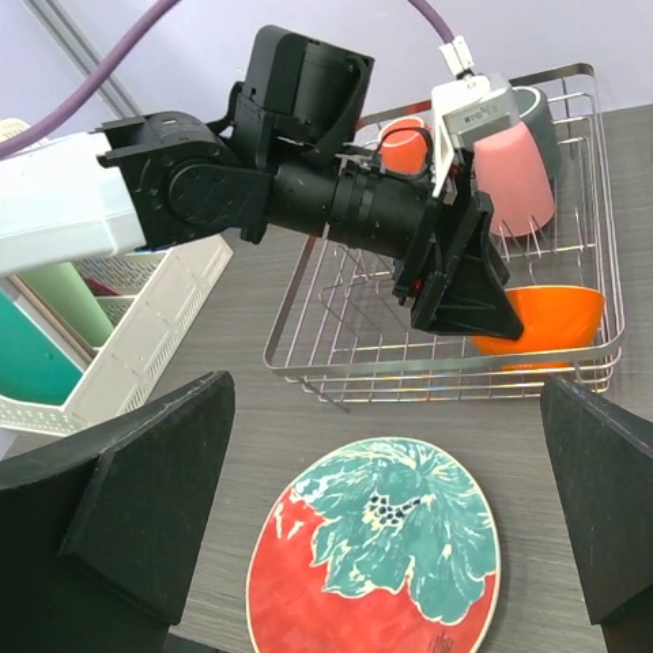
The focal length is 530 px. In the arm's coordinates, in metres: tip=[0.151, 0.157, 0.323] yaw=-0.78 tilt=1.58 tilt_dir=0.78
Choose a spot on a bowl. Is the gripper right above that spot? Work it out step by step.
Bowl: pixel (561, 316)
Where the gripper would land: (553, 625)
Error right in the picture ~ 0.056 m
Error up in the picture ~ 0.179 m
Picture right, in the arm's axes = (cos(yaw), sin(yaw)) = (cos(-0.78), sin(-0.78)) = (0.711, -0.703)
Picture up, in the arm's axes = (-sin(yaw), cos(yaw)) = (0.703, 0.711)
Move = error right * picture right + error up * picture up = 0.056 * (0.711, -0.703) + 0.179 * (0.703, 0.711) = (0.166, 0.088) m
Goal = tip + move = (0.151, 0.157) + (0.166, 0.088) = (0.317, 0.245) m
Distance to move = sqrt(0.166**2 + 0.088**2) = 0.188 m
Lined up (within 0.02 m)? 0.188 >= 0.02, so no
